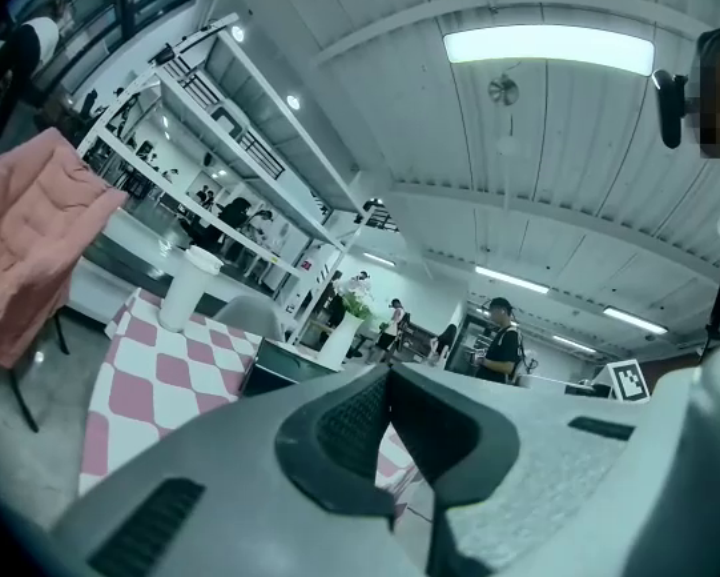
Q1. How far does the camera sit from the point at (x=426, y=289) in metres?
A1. Roughly 4.66m from the viewpoint.

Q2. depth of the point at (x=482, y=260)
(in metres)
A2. It's about 3.35m away.

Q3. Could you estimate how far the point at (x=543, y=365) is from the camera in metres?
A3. Estimated at 3.54m.

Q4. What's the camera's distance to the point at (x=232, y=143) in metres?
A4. Close to 0.92m.

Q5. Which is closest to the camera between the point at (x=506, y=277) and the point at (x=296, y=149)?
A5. The point at (x=296, y=149) sits closer.

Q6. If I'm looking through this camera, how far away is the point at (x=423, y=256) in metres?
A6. It's 4.20m away.

